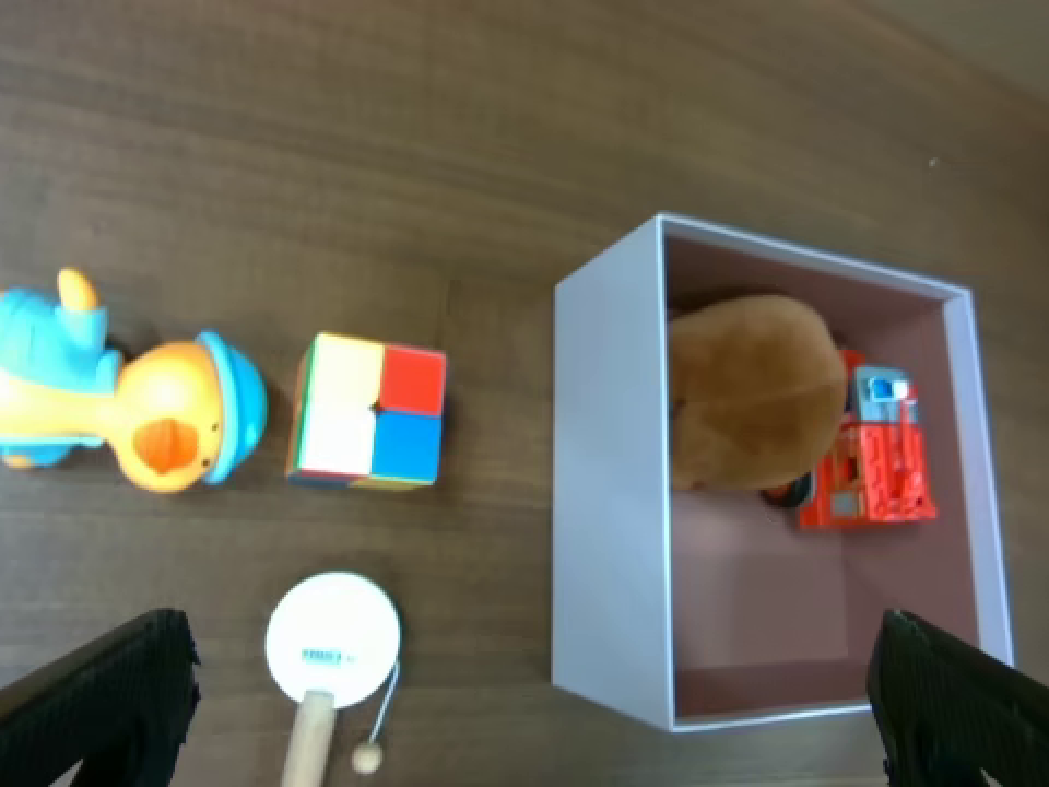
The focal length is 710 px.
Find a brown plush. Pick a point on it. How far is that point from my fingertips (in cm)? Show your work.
Where the fingertips would meet: at (527, 646), depth ≈ 9.5 cm
Brown plush: at (755, 357), depth ≈ 30.3 cm
Ahead = object depth − fingertip depth = 30.3 − 9.5 = 20.8 cm
Right of the fingertips ≈ 9.5 cm
Down from the fingertips ≈ -5.0 cm
Total distance = √(ahead² + right² + down²) = √(20.8² + 9.5² + (-5.0)²) = 23.4 cm
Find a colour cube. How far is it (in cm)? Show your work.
Position in the image: (370, 385)
Opposite edges: (298, 406), (439, 423)
Size in pixels = √((439 − 298)² + (423 − 406)²) = 142 px
Real size ≈ 5.1 cm
Distance = focal length × real size ÷ size in pixels = 710 × 5.1 ÷ 142 = 25.5 cm
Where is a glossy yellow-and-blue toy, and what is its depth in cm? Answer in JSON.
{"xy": [40, 394], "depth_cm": 21.9}
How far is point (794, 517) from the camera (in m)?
0.396
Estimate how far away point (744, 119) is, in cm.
44.0
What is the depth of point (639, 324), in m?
0.279
